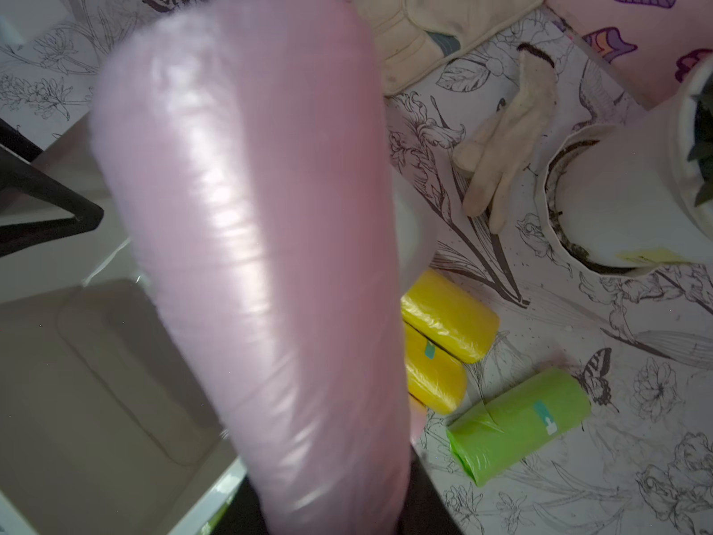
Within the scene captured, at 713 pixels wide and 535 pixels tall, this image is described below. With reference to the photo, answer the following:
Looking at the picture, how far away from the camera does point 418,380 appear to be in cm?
28.8

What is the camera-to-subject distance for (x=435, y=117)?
1.179ft

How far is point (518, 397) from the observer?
31.0 centimetres

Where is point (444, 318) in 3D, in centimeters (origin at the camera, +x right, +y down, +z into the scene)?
(8.1, 4.4, 29.1)

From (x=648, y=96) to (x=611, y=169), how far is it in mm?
200

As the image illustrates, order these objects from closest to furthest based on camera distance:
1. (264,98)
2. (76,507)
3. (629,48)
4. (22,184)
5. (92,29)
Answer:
(264,98) → (22,184) → (76,507) → (92,29) → (629,48)

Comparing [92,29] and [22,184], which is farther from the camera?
[92,29]

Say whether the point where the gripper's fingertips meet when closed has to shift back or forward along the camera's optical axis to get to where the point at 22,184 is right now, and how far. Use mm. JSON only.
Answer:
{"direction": "forward", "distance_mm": 26}

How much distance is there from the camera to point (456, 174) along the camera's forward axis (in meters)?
0.356

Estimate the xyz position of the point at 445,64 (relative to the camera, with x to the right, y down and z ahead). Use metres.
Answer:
(0.105, -0.227, 0.366)

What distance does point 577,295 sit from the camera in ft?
1.184

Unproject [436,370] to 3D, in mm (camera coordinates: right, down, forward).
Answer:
(73, 90, 289)

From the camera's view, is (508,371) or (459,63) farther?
(459,63)

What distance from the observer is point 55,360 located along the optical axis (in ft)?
0.731

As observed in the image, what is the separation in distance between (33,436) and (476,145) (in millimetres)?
445

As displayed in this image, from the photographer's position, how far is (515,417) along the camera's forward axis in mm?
298

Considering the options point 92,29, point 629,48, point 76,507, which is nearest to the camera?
point 76,507

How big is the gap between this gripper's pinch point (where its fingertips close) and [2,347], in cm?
26.4

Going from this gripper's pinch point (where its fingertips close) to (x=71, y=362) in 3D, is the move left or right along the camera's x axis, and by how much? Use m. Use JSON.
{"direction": "left", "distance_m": 0.231}

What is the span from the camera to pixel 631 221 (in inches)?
11.15

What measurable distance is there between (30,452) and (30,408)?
0.031 metres

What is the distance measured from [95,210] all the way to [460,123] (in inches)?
14.21

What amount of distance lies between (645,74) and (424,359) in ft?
1.391

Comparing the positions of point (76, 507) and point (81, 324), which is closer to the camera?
point (76, 507)

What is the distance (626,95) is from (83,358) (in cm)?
64.6

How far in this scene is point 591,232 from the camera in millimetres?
326

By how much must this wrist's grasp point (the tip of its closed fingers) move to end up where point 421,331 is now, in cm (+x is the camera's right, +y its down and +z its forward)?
(6.8, 0.8, 20.2)
